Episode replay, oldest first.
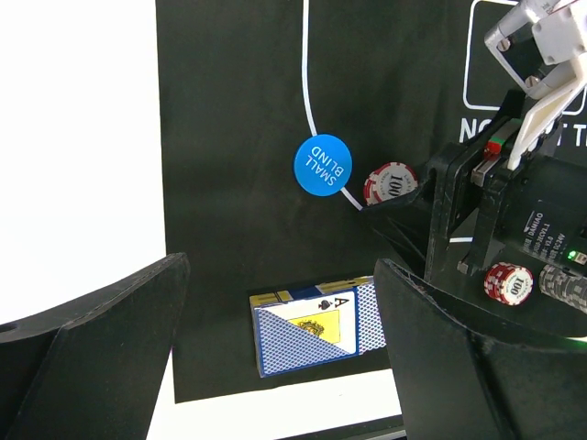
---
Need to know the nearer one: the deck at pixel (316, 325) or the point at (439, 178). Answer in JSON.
{"estimate": "point at (439, 178)"}

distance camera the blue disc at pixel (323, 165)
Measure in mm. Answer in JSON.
{"estimate_mm": 296}

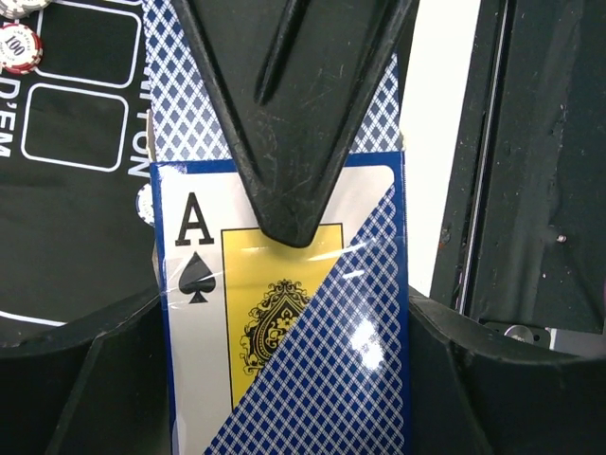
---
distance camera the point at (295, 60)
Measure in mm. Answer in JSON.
{"estimate_mm": 85}

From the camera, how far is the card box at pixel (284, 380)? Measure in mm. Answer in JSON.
{"estimate_mm": 101}

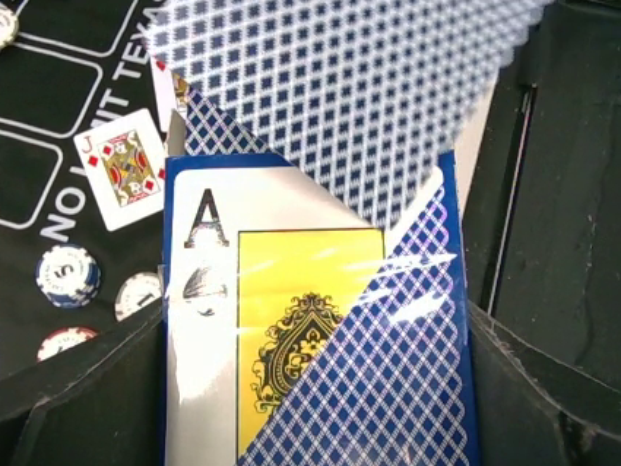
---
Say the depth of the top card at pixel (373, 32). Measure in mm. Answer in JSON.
{"estimate_mm": 119}

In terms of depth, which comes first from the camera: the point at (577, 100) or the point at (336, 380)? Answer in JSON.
{"estimate": "point at (336, 380)"}

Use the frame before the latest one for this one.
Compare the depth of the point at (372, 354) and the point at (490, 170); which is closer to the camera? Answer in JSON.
{"estimate": "point at (372, 354)"}

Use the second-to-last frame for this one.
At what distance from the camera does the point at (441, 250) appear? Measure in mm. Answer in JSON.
{"estimate_mm": 360}

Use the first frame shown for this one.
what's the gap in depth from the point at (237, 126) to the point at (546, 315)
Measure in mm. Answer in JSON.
{"estimate_mm": 132}

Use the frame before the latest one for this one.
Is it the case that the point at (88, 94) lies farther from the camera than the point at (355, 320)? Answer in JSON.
{"estimate": true}

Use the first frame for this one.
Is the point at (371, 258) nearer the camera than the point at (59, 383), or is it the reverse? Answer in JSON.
{"estimate": "point at (59, 383)"}

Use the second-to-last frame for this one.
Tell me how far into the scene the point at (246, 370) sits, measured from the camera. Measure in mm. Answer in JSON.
{"estimate_mm": 100}

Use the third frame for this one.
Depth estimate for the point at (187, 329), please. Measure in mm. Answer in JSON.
{"estimate_mm": 117}

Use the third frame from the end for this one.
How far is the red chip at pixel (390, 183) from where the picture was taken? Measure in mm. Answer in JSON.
{"estimate_mm": 308}

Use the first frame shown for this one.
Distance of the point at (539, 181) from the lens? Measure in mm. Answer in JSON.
{"estimate_mm": 192}

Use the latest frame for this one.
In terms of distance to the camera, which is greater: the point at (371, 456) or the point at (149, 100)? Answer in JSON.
{"estimate": "point at (149, 100)"}

